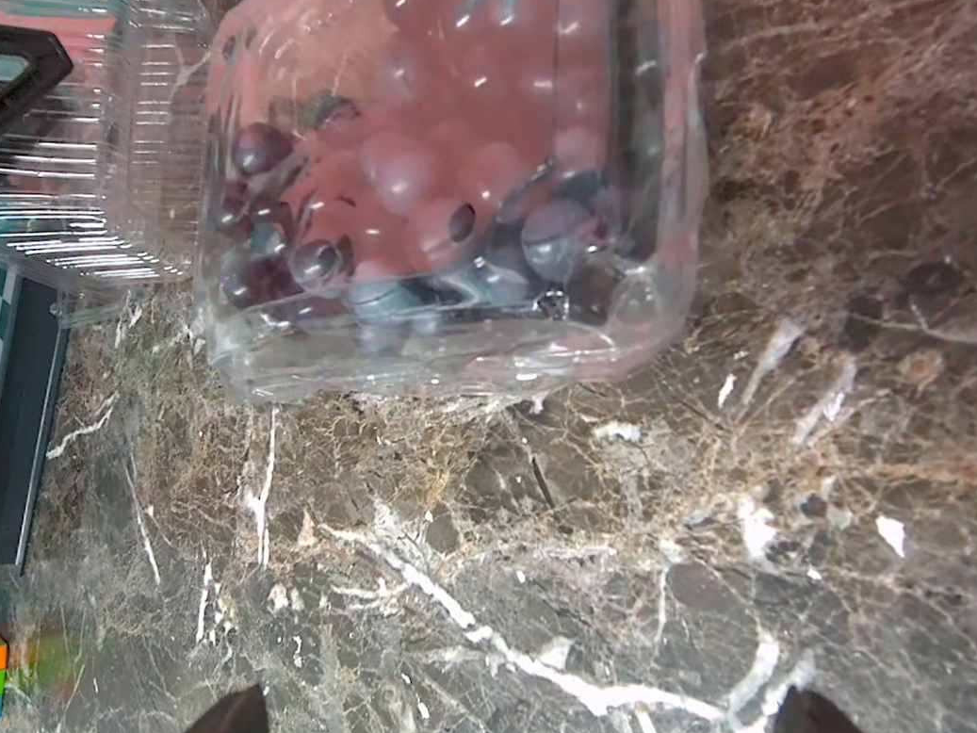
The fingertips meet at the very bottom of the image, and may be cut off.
[request] Where's the container at (78, 200) relative to the claw, left or right? Tell me briefly.
[reply] The container at (78, 200) is positioned to the gripper's left.
[request] how much further forward from the gripper tips to the container at (78, 200)
Report lengths in centimeters. Use a full sentence.
[reply] Along the tool axis, the container at (78, 200) sits beyond the tool tip by 21.3 centimetres.
[request] Is the container at (78, 200) higher or lower than the gripper's aim point in the wrist camera, and by what distance? Report lengths in centimeters. Use a full sentence.
[reply] In the gripper's frame, the container at (78, 200) sits relative to its pointing line, up or down, at 2.3 centimetres up.
